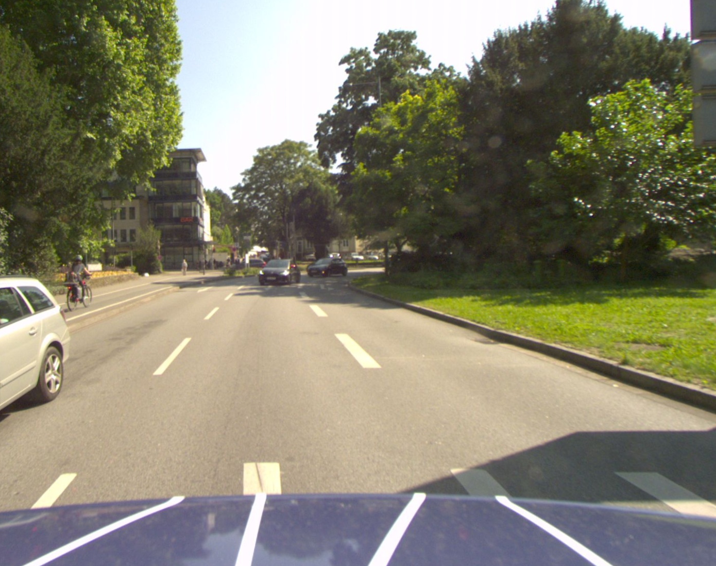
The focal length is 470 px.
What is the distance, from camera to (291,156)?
227 feet

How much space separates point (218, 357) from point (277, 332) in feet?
8.54

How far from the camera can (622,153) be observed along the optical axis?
54.5 ft

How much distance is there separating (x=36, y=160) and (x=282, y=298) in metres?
10.6

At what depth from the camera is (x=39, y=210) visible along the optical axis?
618 inches

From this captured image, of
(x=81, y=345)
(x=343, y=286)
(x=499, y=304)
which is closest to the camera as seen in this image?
(x=81, y=345)

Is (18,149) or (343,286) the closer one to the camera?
(18,149)

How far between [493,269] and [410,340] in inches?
425

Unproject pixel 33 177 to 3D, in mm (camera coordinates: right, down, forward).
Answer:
(-12227, -3944, 15426)

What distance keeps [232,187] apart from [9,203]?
205ft

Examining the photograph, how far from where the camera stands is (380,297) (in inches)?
714

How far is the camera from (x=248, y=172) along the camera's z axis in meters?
74.0

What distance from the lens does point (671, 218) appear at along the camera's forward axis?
1637 cm

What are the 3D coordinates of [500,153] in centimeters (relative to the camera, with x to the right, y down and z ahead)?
(595, -571, 2212)

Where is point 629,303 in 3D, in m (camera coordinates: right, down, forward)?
(6.15, 0.44, 12.70)

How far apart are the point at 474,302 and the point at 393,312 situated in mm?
2225

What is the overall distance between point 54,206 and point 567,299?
19.6m

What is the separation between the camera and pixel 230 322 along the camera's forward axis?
1206cm

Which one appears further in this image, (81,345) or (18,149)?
(18,149)

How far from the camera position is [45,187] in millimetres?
16444

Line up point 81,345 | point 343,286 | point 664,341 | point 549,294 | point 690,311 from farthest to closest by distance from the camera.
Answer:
1. point 343,286
2. point 549,294
3. point 690,311
4. point 81,345
5. point 664,341

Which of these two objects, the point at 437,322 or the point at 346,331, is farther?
the point at 437,322

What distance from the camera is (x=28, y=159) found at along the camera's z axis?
14.9 metres
